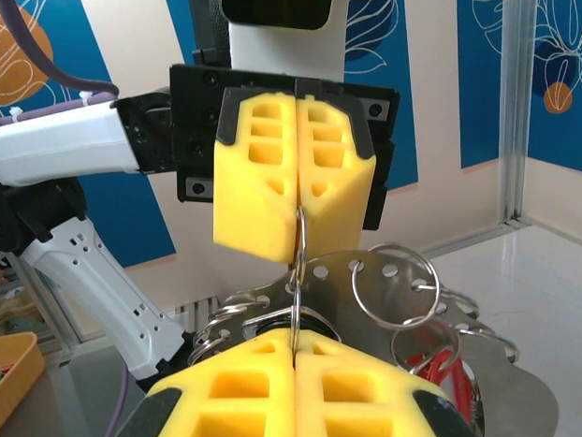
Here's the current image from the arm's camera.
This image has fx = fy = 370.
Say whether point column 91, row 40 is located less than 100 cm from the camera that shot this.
yes
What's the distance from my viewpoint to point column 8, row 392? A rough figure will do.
58 cm
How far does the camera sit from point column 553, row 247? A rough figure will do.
71 cm
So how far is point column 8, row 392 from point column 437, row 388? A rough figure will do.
75 cm
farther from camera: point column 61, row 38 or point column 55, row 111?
point column 61, row 38
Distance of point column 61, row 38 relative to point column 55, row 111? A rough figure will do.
36 cm
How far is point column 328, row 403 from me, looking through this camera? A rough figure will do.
6 cm
